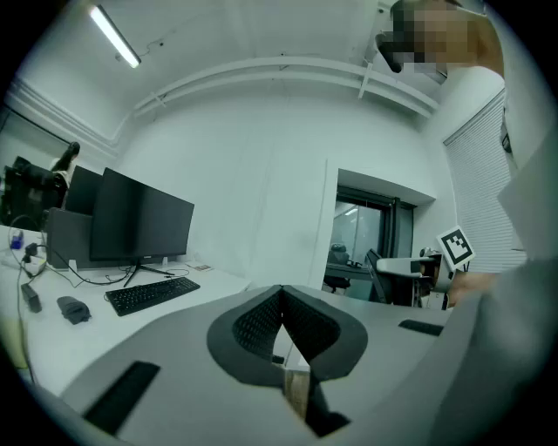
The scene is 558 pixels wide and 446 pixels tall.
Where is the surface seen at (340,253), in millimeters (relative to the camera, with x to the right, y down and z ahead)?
(605, 310, 1238)

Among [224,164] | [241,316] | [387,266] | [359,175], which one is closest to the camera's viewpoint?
[241,316]

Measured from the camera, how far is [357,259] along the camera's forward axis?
1.214 m

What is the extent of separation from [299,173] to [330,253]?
814mm

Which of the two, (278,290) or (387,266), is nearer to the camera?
(278,290)

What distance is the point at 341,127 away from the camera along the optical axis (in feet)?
3.764

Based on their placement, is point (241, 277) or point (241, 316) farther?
point (241, 277)

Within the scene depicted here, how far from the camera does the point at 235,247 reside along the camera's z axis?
1.009 m

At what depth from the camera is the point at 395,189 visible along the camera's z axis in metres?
1.046

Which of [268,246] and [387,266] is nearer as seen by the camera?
[387,266]

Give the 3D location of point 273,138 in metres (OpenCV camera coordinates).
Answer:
(-0.069, -0.825, 1.169)

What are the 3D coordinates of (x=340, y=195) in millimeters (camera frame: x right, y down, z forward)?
(617, -276, 1268)

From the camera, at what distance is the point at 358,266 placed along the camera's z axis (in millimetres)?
1102

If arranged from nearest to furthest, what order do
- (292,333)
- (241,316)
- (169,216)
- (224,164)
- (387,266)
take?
(241,316) → (292,333) → (387,266) → (169,216) → (224,164)

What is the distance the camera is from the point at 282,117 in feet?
4.016

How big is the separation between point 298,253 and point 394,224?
1118 mm

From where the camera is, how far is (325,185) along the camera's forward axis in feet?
3.325

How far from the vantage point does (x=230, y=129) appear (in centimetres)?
126.0

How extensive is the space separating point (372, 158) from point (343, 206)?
1.887ft

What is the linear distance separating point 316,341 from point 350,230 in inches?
55.51

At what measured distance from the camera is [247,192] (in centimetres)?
108.6

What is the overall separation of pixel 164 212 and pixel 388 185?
176.4 cm

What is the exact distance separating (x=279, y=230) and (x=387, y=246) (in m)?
1.180
